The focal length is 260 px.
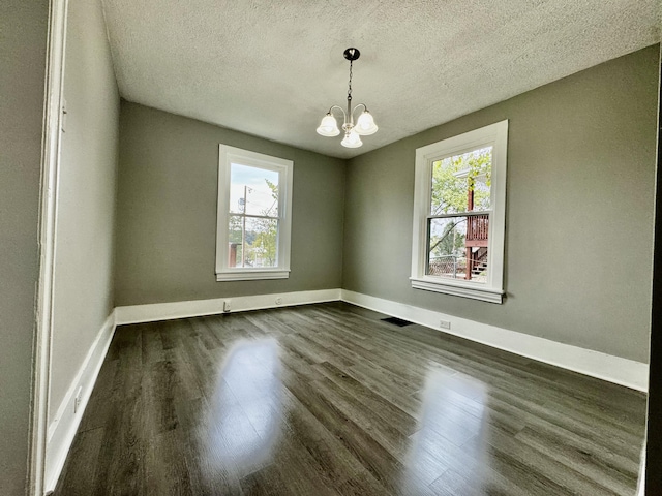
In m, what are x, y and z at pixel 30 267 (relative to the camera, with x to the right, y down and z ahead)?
(-0.79, 0.05, 0.69)

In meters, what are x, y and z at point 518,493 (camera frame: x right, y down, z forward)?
(0.80, 1.04, 1.12)

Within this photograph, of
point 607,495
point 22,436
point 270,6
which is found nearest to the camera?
point 22,436

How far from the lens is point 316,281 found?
477 cm

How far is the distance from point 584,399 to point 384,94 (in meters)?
3.13

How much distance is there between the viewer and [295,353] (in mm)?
2492

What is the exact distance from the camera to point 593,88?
7.43 ft

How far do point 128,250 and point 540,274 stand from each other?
4532mm

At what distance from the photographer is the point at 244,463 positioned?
48.1 inches

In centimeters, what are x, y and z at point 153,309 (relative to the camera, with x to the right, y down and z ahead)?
(-225, 78, 334)

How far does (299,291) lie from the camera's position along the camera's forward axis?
4566 millimetres

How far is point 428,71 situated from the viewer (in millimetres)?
2424

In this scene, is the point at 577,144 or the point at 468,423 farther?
the point at 577,144

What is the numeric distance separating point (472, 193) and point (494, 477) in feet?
8.99

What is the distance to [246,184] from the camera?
4043 mm

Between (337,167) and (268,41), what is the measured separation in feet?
9.54

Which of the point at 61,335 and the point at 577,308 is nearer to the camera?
the point at 61,335

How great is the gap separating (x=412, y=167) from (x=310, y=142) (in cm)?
164

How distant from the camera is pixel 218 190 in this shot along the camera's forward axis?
3742 millimetres

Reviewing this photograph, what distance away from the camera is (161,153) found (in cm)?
337

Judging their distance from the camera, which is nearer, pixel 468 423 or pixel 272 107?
pixel 468 423

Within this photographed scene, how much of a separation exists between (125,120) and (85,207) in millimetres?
2170

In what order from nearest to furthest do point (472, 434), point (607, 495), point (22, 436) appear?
1. point (22, 436)
2. point (607, 495)
3. point (472, 434)
